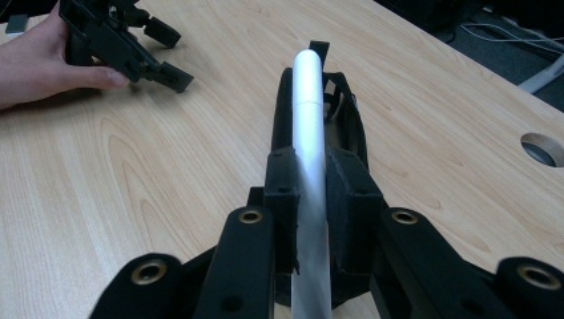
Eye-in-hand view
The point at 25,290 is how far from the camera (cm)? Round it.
21
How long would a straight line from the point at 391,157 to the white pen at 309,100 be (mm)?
211
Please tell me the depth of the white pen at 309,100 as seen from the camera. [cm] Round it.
12
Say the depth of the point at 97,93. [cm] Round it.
33
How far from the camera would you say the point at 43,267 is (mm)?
217
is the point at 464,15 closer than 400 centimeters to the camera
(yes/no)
yes
